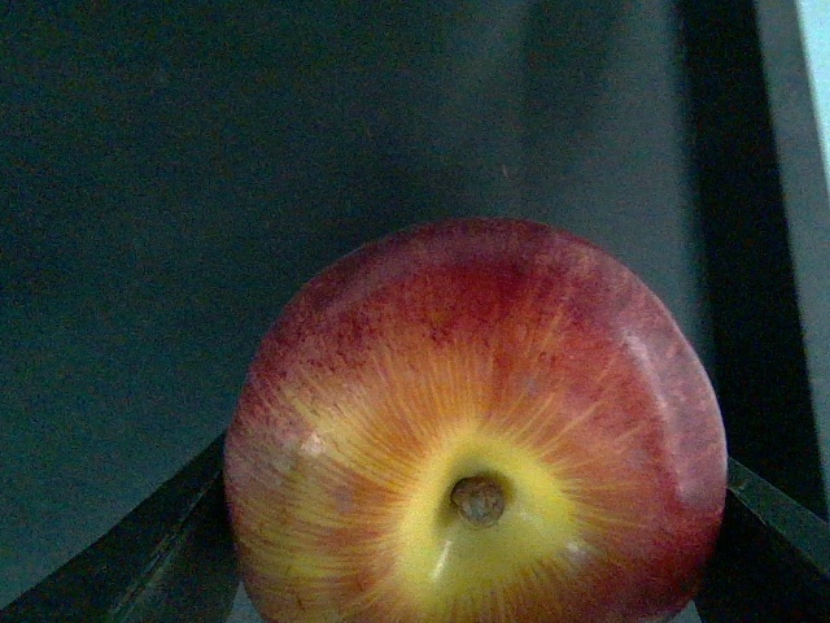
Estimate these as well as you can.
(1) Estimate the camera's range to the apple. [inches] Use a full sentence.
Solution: The apple sits 2.6 inches from the camera.
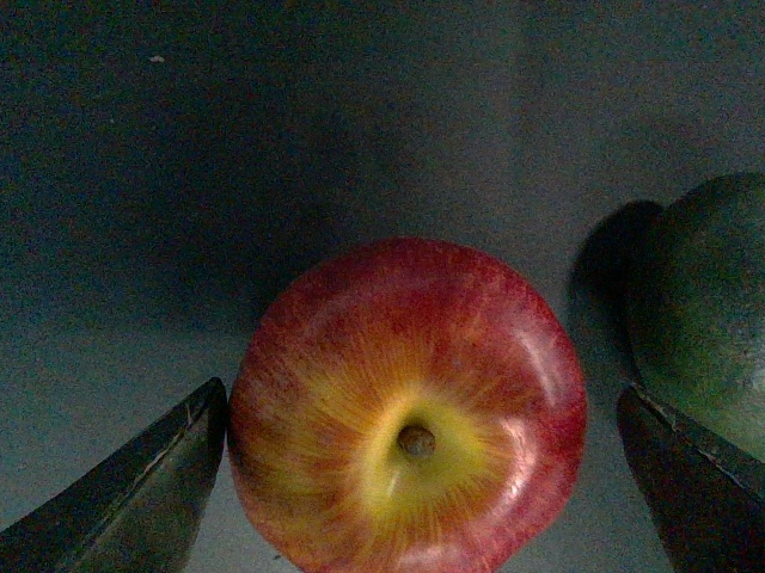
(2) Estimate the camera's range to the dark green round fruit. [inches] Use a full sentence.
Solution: The dark green round fruit sits 4.8 inches from the camera.
